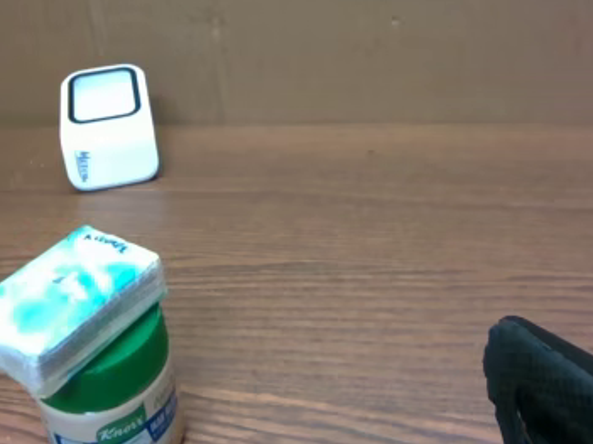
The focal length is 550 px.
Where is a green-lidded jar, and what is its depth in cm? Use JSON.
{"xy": [112, 411], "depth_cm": 23.4}
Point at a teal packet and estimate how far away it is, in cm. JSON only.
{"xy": [44, 321], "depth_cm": 21.6}
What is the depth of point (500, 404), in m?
0.09
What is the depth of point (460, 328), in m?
0.33
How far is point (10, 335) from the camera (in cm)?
21.2
